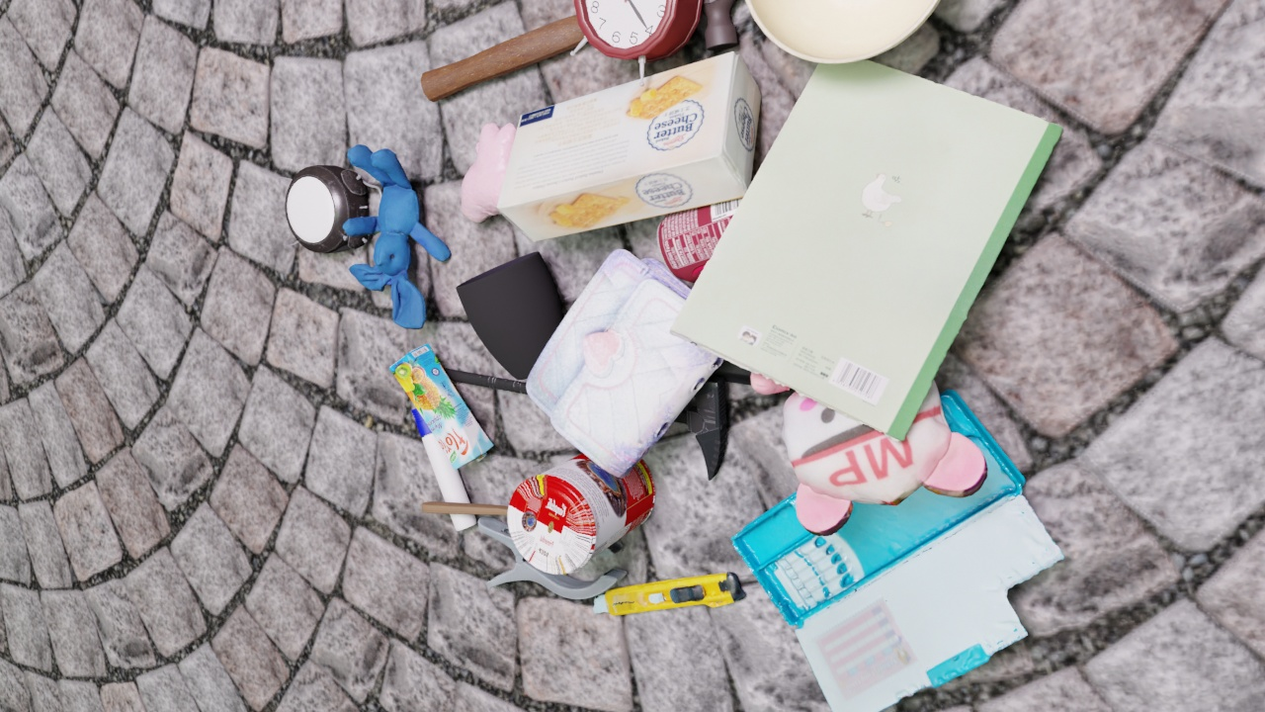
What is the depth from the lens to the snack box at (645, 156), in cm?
73.7
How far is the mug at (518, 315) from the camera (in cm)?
84.3
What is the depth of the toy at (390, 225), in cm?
89.7
